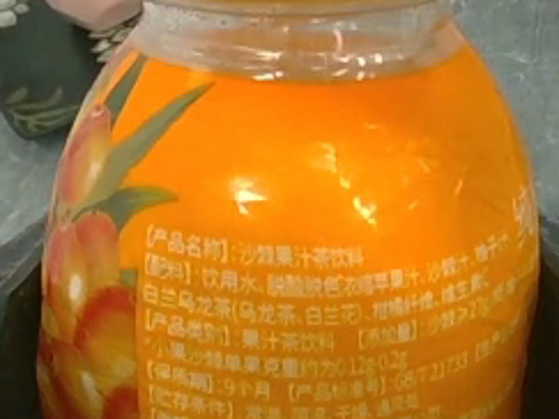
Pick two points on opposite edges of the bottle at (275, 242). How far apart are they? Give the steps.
Real span ≈ 5.6 cm
Opposite edges: (47, 242), (537, 242)
Apparent span = 537 - 47 = 490 px
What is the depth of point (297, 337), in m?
0.088
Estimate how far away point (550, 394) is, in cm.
11.2
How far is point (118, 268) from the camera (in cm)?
9.2
